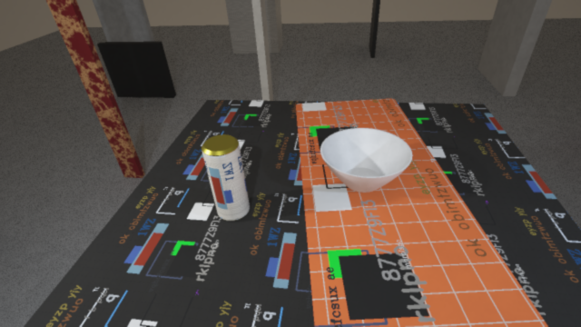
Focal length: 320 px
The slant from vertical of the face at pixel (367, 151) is 35°.
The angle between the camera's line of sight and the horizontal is 36°.
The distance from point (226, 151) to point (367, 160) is 29 centimeters.
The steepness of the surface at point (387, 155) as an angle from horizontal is 56°.
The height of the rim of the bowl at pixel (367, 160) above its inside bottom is 6 centimeters.
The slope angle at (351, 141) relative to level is 59°.
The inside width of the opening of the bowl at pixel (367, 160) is 15 centimeters.
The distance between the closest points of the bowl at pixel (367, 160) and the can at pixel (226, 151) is 13 centimeters.
